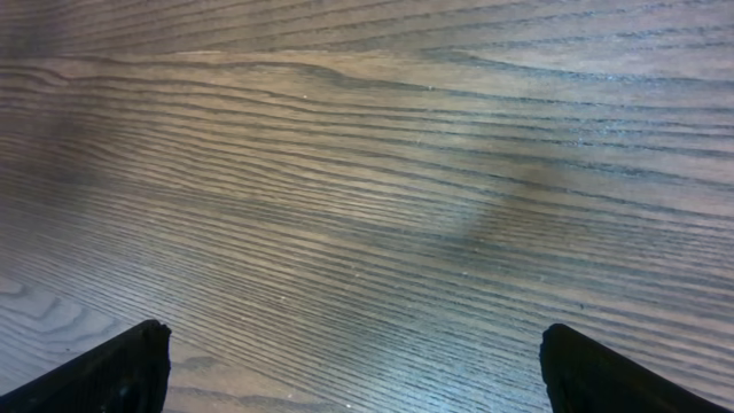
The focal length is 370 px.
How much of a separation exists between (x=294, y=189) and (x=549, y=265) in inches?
4.47

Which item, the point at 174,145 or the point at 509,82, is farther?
the point at 174,145

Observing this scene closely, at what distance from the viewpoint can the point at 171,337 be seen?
217 mm

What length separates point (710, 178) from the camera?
0.387ft

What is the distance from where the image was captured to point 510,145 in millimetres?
140

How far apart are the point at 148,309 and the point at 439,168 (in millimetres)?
192

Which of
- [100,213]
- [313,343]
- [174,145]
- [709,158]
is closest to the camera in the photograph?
[709,158]

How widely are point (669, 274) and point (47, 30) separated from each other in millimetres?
357

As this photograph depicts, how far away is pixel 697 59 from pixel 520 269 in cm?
8.8

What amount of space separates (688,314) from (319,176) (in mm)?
146

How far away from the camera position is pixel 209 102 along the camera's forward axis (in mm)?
193

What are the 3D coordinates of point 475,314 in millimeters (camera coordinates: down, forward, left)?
(44, 149, -45)

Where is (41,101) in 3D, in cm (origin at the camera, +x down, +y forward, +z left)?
(-6.9, 24.8, 21.6)

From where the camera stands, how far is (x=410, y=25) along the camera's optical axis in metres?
0.151

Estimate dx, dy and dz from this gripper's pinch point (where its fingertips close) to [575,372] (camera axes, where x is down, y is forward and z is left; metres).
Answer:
(0.002, -0.013, -0.047)

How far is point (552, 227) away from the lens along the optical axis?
0.136m

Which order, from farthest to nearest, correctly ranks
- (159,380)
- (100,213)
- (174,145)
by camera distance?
(100,213), (174,145), (159,380)

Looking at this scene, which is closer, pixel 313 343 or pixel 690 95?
pixel 690 95

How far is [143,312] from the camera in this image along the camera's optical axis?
224 mm

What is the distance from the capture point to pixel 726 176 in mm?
117

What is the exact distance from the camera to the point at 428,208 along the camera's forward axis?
0.154 m

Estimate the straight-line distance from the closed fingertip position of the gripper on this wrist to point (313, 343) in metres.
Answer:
0.094

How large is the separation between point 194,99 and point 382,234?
0.410ft

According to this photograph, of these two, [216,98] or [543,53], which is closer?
[543,53]

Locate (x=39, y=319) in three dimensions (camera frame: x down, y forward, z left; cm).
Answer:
(8.3, 26.7, 23.5)

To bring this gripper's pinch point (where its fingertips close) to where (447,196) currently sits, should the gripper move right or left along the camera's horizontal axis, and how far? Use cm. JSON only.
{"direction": "right", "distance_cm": 3.4}

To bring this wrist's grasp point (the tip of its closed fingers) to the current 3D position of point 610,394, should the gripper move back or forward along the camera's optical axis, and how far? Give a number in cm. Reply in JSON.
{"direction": "back", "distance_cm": 2.3}
